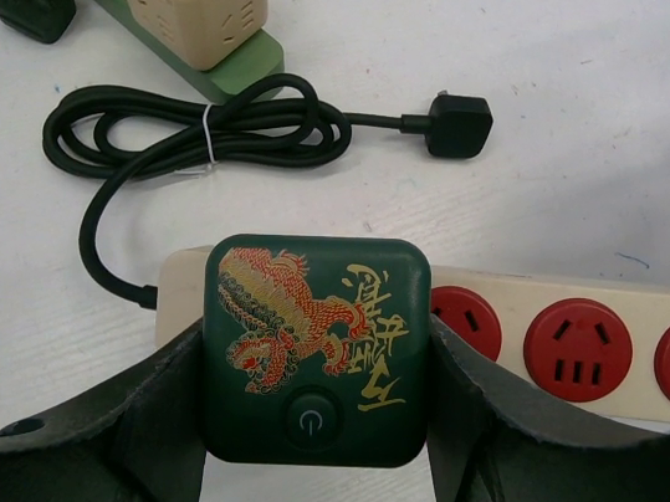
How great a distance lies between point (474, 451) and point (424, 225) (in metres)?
0.21

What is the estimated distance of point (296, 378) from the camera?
4.43 inches

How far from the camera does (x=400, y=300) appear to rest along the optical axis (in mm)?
114

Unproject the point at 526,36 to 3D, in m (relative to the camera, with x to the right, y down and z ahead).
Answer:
(0.136, -0.152, 0.334)

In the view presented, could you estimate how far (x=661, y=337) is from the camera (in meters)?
0.17

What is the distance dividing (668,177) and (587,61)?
0.10 m

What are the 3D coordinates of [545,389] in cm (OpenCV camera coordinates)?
(7.3, 4.8, 16.7)

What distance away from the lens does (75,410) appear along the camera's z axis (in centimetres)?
8.4

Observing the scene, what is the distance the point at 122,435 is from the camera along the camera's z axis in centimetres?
8.0

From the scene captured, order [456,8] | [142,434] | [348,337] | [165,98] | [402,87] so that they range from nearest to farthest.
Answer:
1. [142,434]
2. [348,337]
3. [165,98]
4. [402,87]
5. [456,8]

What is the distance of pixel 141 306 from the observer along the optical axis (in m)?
0.25

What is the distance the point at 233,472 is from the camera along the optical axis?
0.800 ft

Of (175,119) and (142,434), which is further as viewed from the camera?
(175,119)

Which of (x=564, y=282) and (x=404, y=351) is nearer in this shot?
(x=404, y=351)

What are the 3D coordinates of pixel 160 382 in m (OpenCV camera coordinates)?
(-0.035, 0.026, 0.098)

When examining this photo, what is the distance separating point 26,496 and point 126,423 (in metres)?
0.03

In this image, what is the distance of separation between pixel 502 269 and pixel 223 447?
21.8cm

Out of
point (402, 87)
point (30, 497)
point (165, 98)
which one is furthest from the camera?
point (402, 87)

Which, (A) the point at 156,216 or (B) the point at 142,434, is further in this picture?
(A) the point at 156,216

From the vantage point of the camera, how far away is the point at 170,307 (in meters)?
0.17

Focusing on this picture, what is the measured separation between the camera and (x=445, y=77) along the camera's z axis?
1.043 feet

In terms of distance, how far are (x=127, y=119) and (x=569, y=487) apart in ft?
0.96

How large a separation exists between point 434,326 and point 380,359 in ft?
0.08
